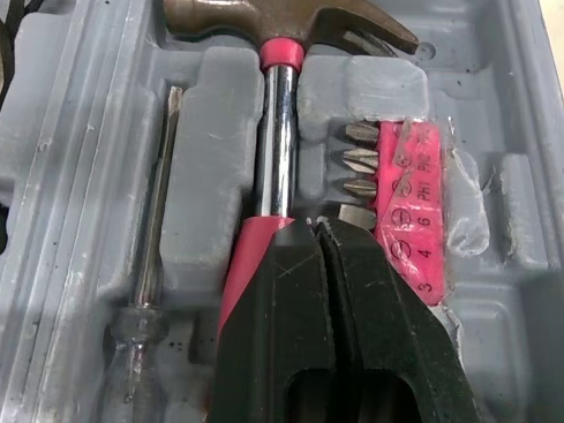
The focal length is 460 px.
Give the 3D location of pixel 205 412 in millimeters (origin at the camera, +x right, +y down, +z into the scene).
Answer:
(-16, 43, 96)

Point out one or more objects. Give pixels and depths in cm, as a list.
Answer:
- hammer [278, 142]: 11.5 cm
- tool case [532, 152]: 11.7 cm

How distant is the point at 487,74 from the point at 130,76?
0.332 ft

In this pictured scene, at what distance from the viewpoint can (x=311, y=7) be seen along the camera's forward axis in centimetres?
12.6

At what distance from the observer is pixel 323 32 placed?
0.128 metres

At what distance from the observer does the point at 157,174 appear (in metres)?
0.110

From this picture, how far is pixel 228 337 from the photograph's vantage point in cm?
6.4

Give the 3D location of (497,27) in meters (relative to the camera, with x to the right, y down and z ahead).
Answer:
(0.065, -0.055, 0.133)

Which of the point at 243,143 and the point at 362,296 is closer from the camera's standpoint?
the point at 362,296

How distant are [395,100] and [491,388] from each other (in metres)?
0.073

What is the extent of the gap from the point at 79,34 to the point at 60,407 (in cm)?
9.3

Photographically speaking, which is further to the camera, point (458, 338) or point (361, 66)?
point (361, 66)

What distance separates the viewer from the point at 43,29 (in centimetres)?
12.0

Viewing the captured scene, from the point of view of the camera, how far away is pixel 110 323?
0.322 feet

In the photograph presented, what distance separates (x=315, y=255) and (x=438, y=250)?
0.130ft

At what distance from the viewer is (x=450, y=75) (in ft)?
0.430

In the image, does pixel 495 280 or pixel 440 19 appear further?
pixel 440 19

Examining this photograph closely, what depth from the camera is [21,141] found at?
0.109 m
